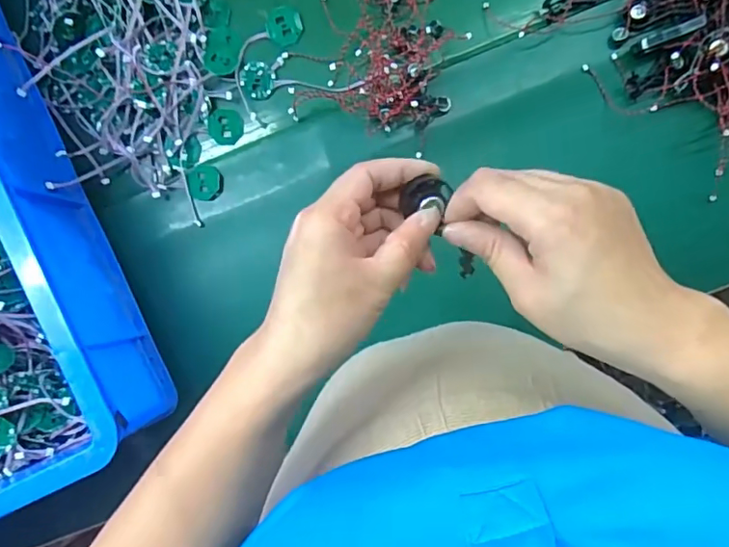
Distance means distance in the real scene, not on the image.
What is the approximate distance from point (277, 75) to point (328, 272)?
36.2 cm

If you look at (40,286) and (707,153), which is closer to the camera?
(40,286)

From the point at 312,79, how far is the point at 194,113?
0.12 meters

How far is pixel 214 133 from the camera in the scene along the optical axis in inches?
21.59

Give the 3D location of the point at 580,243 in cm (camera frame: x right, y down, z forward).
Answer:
(9.3, -1.3, 23.4)

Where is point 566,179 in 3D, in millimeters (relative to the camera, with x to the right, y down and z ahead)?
(96, -45, 259)

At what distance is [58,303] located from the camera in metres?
0.41

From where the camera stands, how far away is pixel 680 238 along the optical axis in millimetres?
545

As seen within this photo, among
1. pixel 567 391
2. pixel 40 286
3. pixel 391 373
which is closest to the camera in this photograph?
pixel 567 391

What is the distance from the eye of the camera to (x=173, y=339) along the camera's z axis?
0.55 metres

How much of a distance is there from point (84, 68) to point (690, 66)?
0.59 m

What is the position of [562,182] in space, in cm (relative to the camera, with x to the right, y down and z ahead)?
(9.3, -4.3, 25.6)

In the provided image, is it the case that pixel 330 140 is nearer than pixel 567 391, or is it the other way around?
pixel 567 391

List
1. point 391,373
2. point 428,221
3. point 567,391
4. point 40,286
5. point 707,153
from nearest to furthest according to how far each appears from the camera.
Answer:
point 428,221
point 567,391
point 391,373
point 40,286
point 707,153

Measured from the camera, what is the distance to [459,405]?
305 millimetres

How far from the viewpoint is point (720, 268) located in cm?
53.3

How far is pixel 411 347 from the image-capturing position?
0.39 metres

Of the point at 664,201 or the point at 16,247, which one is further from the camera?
the point at 664,201

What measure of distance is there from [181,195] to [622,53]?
45.0cm

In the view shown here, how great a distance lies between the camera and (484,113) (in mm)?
561

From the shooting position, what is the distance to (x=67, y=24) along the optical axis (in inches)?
20.82

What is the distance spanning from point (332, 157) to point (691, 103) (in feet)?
1.12

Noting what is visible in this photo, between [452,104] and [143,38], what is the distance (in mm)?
307
